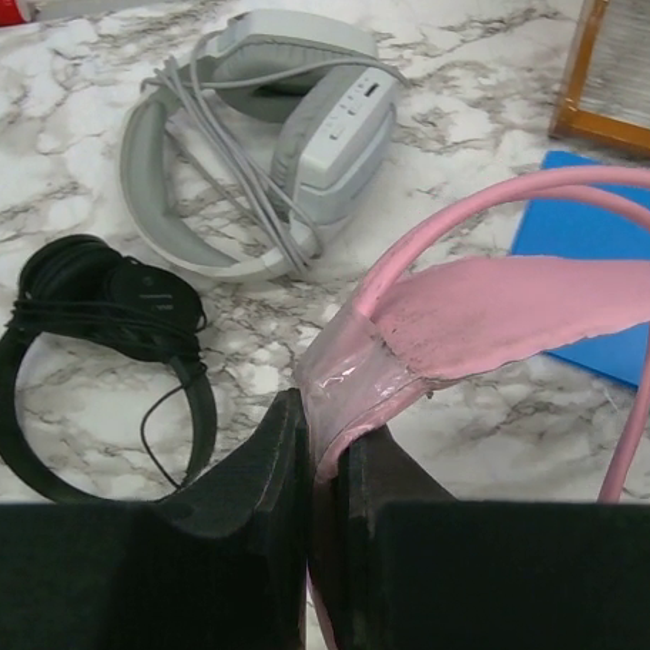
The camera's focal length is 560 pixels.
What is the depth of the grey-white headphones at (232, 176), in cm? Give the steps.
Physical size ≈ 19.4 cm
Edge pixels: (181, 266), (323, 18)
Size in the image = √((323 − 181)² + (266 − 18)²) = 286 px
Distance = focal length × physical size / size in the image = 560 × 19.4 / 286 = 38.0 cm
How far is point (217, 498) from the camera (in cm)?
7.8
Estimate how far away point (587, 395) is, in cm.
39.4
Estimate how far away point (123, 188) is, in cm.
38.8
